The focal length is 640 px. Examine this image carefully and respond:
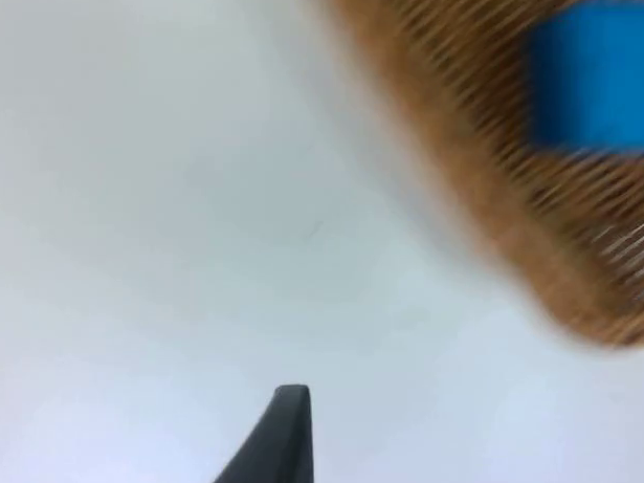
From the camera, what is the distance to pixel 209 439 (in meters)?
0.275

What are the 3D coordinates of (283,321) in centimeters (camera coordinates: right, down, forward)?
(-1.6, 3.4, 27.2)

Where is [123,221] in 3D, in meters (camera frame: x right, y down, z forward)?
(-0.080, -0.008, 0.261)

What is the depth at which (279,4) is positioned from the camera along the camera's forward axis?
0.257 metres

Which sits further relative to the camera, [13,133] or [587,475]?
[587,475]

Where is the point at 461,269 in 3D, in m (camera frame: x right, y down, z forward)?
(0.060, 0.012, 0.277)

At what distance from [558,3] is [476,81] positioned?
1.72 inches

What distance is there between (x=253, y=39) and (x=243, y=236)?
0.079m

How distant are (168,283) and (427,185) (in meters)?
0.116

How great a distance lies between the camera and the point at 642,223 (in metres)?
0.258

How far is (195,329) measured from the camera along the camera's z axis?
0.269 m

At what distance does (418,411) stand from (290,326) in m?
0.068

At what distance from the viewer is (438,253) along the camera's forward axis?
275mm

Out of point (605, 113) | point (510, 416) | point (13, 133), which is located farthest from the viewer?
point (510, 416)

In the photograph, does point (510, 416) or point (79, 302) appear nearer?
point (79, 302)

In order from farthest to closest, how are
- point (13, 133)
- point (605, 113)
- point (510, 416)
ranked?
point (510, 416) > point (13, 133) > point (605, 113)

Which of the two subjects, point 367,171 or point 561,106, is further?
point 367,171

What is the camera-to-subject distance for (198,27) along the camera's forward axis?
255 millimetres

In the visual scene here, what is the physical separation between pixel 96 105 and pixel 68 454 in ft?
0.471

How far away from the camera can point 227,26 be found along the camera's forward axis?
0.841 ft

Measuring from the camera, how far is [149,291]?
0.870 feet

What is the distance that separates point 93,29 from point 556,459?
26.8 cm

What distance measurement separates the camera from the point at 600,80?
8.03 inches
